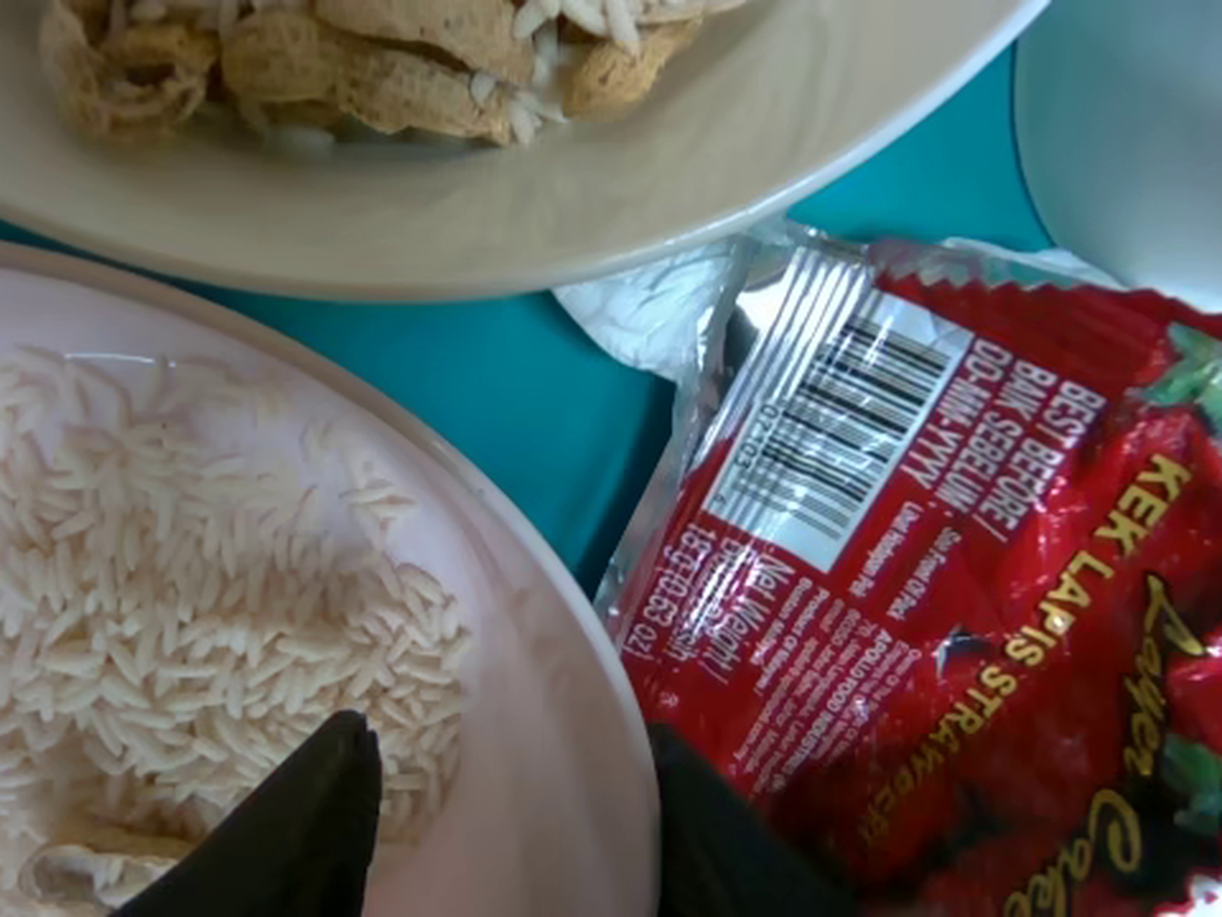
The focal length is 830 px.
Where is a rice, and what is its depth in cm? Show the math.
Location: (57, 635)
Endpoints: (30, 350), (109, 820)
Apparent size = √((109 − 30)² + (820 − 350)²) = 477 px
True size ≈ 5.8 cm
Depth = focal length × true size / apparent size = 830 × 5.8 / 477 = 10.1 cm
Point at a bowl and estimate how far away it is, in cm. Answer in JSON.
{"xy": [810, 77], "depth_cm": 6.7}
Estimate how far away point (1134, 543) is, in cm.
7.9
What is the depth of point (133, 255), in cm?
5.3
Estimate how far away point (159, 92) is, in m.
0.065
